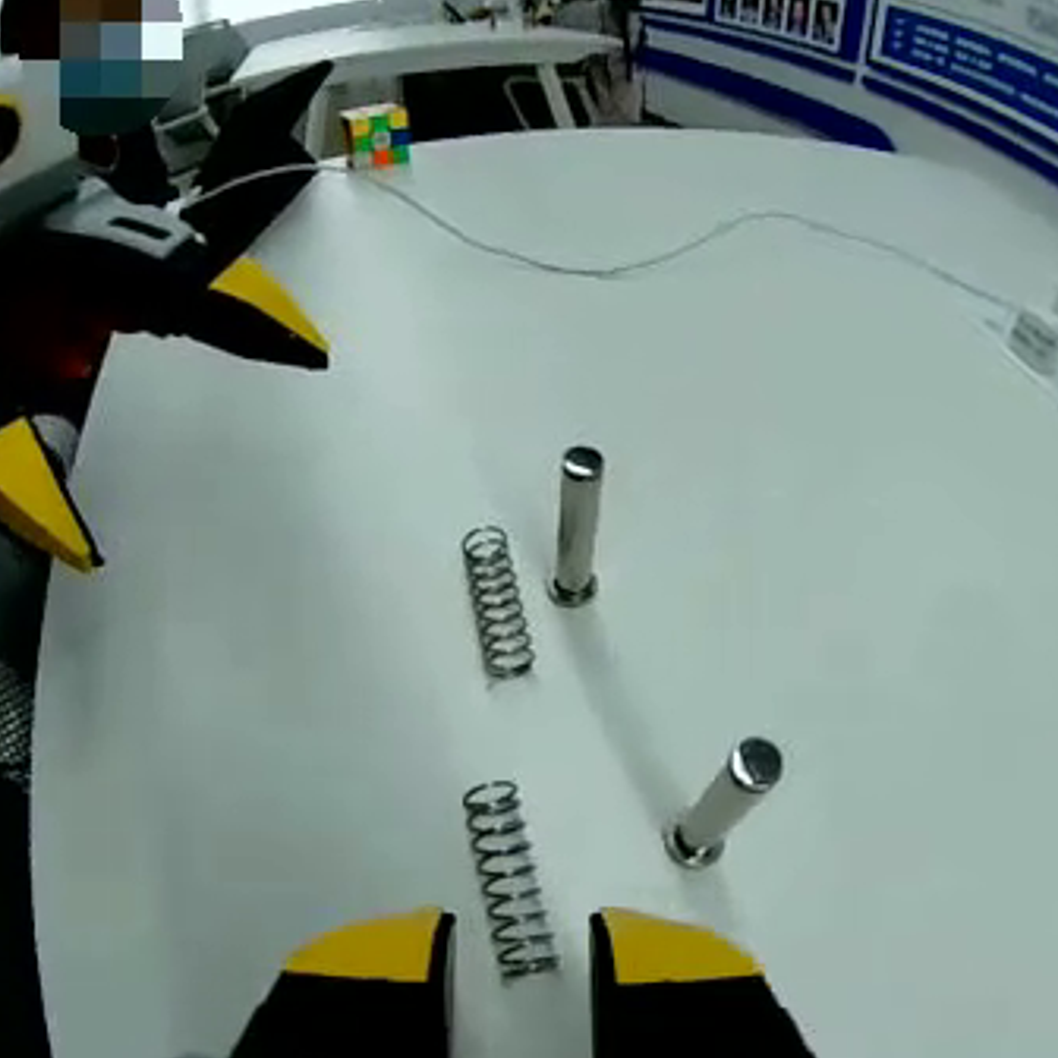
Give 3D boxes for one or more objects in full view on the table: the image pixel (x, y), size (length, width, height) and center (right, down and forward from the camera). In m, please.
- silver metal pin: [697, 839], [0.013, 0.013, 0.059], [0.045, 0.067, 0.141] m
- silver metal pin: [574, 580], [0.013, 0.011, 0.059], [0.015, 0.003, 0.200] m

